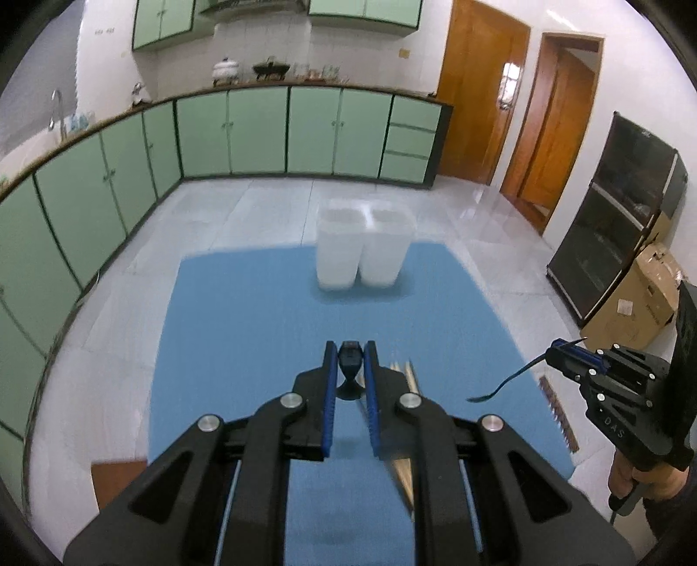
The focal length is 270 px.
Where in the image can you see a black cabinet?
[619,217]

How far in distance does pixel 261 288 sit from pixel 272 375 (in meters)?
0.161

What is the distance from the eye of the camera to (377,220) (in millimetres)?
423

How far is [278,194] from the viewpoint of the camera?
5.767 ft

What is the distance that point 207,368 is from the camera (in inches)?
12.20

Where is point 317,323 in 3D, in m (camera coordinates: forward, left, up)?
(0.390, 0.048, -0.056)

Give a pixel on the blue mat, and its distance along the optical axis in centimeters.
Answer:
(244, 331), 36.3 centimeters

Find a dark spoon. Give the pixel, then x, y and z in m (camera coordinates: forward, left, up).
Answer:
(351, 370), at (0.121, -0.001, -0.039)

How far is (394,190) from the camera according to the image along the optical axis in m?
2.009

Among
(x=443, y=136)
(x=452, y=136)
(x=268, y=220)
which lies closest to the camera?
(x=268, y=220)

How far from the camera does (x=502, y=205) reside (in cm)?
224.1

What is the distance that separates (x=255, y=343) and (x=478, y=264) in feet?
4.666

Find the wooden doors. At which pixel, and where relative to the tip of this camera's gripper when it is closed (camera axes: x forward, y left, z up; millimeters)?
[479, 96], offset (1756, -1260, 1877)

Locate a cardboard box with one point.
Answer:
(645, 296)

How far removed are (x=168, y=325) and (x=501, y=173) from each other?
3.142 m

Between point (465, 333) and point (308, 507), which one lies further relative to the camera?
point (465, 333)

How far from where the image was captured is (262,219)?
1.505m

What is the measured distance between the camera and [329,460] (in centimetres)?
25.2

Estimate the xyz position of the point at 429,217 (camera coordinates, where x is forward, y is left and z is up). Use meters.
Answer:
(1.770, -0.555, 0.478)

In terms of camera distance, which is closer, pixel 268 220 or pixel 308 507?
pixel 308 507

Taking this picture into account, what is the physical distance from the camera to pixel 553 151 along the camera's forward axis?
2031mm

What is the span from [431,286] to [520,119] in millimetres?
2745
